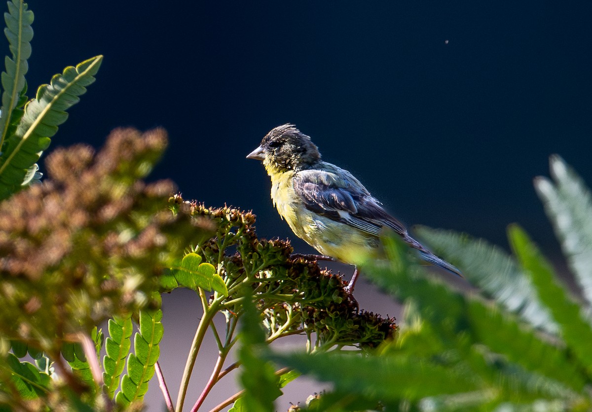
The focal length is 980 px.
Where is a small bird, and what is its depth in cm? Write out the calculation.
Location: (328, 203)
Edge pixels: (261, 145), (462, 276)
Span in the image = √((462 − 261)² + (276 − 145)²) = 240 px
Real span ≈ 9.8 cm
Depth = focal length × real span / span in the image = 980 × 9.8 / 240 = 40.0 cm
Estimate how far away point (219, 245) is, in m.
0.23
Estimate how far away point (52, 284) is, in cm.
15.8
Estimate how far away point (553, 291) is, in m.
0.15
